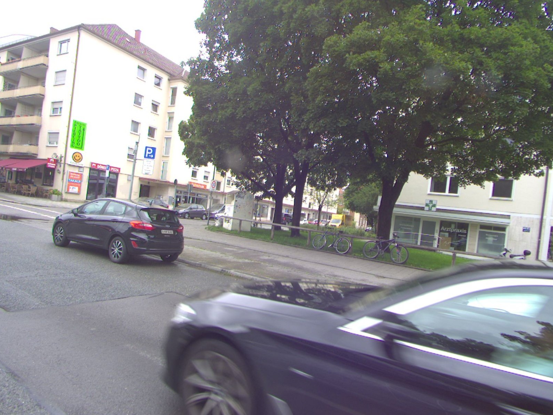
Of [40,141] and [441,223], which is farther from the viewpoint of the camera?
[40,141]

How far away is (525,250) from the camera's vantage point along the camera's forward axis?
22.1 meters

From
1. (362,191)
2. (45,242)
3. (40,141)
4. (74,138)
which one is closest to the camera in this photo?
(45,242)

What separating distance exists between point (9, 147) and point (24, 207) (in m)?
19.3

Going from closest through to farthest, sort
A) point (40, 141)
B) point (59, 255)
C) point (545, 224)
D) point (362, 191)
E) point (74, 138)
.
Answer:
point (59, 255) → point (545, 224) → point (74, 138) → point (40, 141) → point (362, 191)

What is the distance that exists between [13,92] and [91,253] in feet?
121

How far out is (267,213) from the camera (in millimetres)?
57111

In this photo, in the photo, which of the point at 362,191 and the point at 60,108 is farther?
the point at 362,191

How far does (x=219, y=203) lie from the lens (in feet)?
151

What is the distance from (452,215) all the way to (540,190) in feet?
18.3

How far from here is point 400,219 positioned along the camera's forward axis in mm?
26902

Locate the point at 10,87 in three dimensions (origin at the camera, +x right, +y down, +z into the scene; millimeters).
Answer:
(-29359, -12706, 38808)

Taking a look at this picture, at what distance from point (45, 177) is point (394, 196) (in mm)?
32260

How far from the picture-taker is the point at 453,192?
1124 inches

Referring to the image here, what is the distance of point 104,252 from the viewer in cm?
924

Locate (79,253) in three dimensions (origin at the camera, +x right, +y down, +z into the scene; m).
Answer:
(-4.86, 1.10, 8.53)

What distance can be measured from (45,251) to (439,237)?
24.7 meters

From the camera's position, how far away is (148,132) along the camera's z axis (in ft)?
123

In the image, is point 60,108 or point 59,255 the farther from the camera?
point 60,108

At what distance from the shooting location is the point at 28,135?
36.4 meters

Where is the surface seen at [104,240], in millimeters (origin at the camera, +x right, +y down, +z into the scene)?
(-4110, 761, 8271)

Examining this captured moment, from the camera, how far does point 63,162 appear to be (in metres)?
30.9

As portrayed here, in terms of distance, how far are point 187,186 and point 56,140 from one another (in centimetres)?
1331
